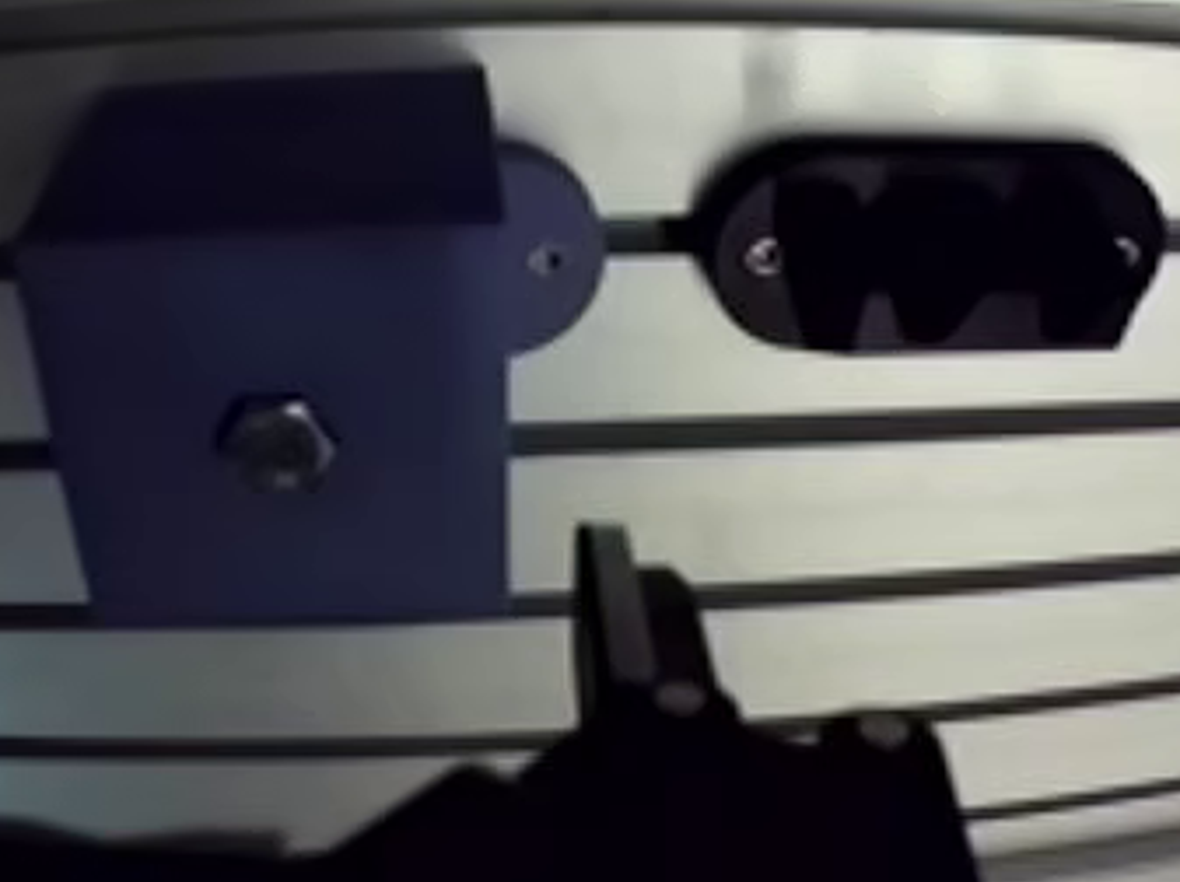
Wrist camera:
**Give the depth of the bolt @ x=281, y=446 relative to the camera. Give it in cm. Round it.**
The depth is 21 cm.

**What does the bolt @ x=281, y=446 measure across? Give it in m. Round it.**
0.02 m wide.

